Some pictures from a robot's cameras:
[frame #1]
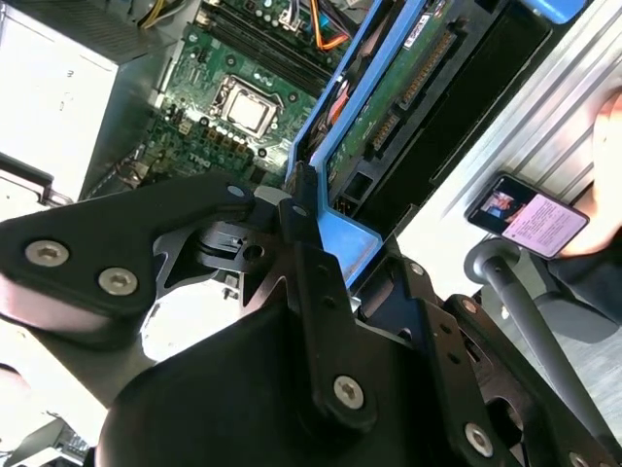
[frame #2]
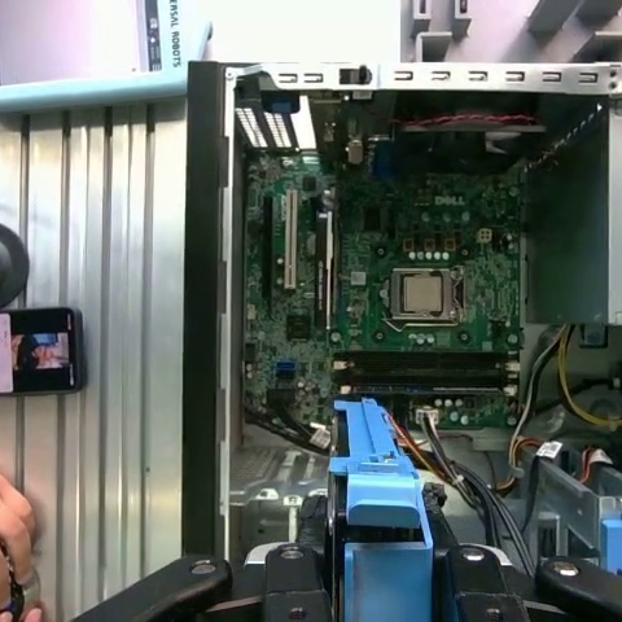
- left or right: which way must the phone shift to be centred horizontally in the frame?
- right
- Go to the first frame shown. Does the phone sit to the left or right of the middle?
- right
